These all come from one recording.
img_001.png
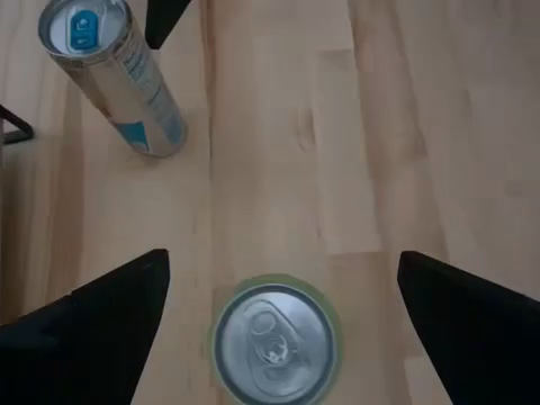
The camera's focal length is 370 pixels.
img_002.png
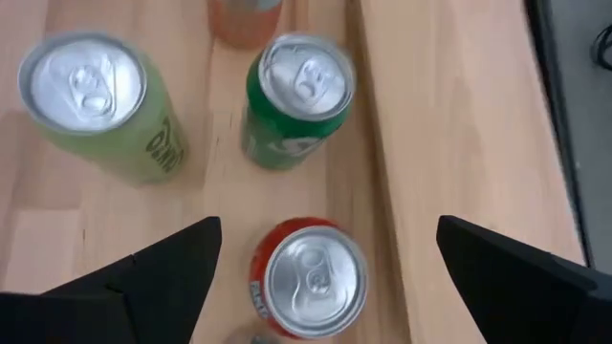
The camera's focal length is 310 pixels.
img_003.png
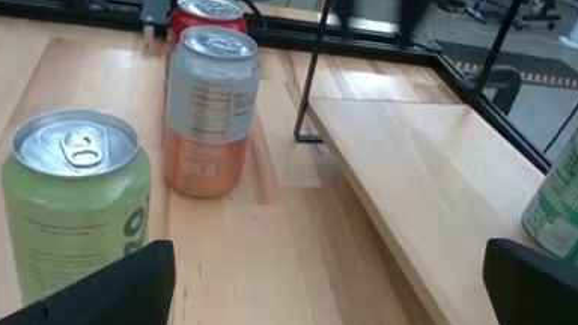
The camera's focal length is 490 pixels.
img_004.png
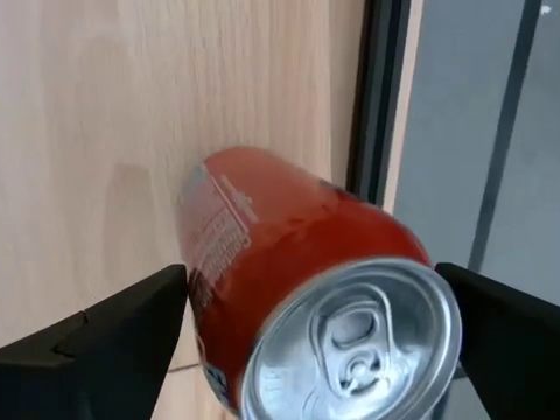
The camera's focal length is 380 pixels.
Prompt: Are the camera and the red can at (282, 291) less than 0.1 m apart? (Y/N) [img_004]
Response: Y

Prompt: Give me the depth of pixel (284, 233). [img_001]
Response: By my estimate, pixel (284, 233) is 0.295 m from the camera.

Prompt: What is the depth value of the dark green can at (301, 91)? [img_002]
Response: By my estimate, the dark green can at (301, 91) is 0.170 m from the camera.

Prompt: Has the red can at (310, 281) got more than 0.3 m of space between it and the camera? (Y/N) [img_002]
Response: N

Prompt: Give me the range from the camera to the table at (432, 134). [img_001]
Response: The depth at the table at (432, 134) is 0.315 m.

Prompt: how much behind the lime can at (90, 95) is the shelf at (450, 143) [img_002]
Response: Depth-wise, the shelf at (450, 143) exceeds the lime can at (90, 95) by 0.135 m.

